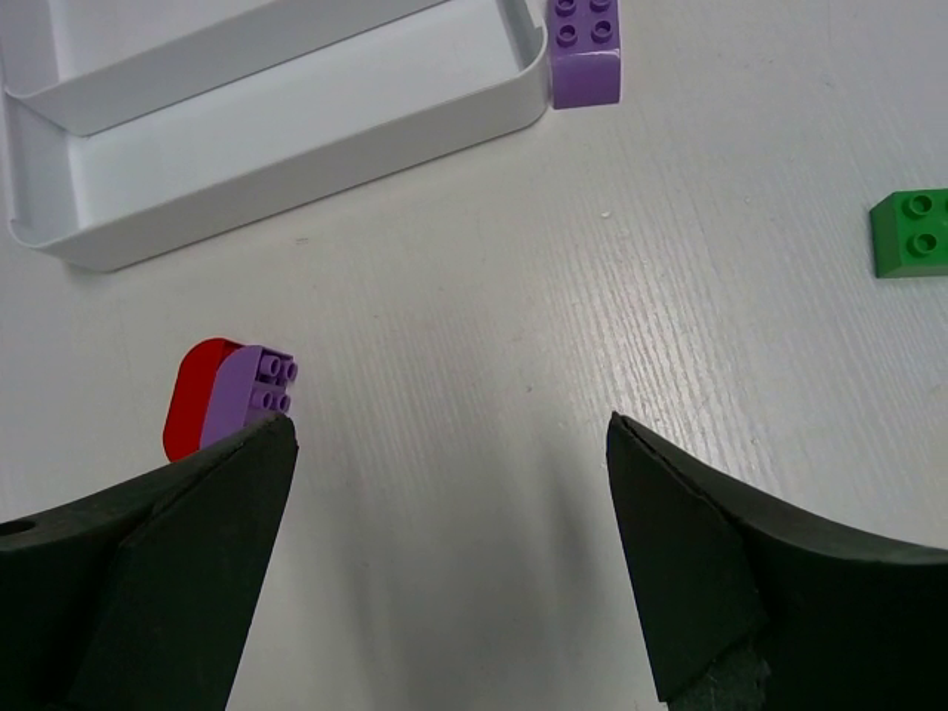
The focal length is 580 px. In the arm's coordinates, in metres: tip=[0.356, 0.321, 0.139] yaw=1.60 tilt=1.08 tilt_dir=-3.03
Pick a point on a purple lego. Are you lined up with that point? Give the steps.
Purple lego: at (584, 25)
Where the gripper would land if lowered straight down: (498, 448)
Error right in the picture ≈ 0.043 m
Error up in the picture ≈ 0.193 m
Picture right, in the arm's axes = (cos(yaw), sin(yaw)) = (cos(1.60), sin(1.60)) = (-0.029, 1.000)
Picture up, in the arm's axes = (-sin(yaw), cos(yaw)) = (-1.000, -0.029)
Move = error right × picture right + error up × picture up = 0.043 × (-0.029, 1.000) + 0.193 × (-1.000, -0.029) = (-0.194, 0.037) m
Goal = tip + move = (0.356, 0.321) + (-0.194, 0.037) = (0.162, 0.358) m
Length of the move = √((-0.194)² + 0.037²) = 0.197 m
Lined up (within 0.02 m)? 0.197 ≥ 0.02, so no
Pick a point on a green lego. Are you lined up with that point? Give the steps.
Green lego: at (910, 221)
Where the gripper would land if lowered straight down: (498, 448)
Error right in the picture ≈ 0.171 m
Error up in the picture ≈ 0.090 m
Picture right, in the arm's axes = (cos(yaw), sin(yaw)) = (cos(1.60), sin(1.60)) = (-0.029, 1.000)
Picture up, in the arm's axes = (-sin(yaw), cos(yaw)) = (-1.000, -0.029)
Move = error right × picture right + error up × picture up = 0.171 × (-0.029, 1.000) + 0.090 × (-1.000, -0.029) = (-0.095, 0.168) m
Goal = tip + move = (0.356, 0.321) + (-0.095, 0.168) = (0.261, 0.489) m
Length of the move = √((-0.095)² + 0.168²) = 0.193 m
Lined up (within 0.02 m)? 0.193 ≥ 0.02, so no
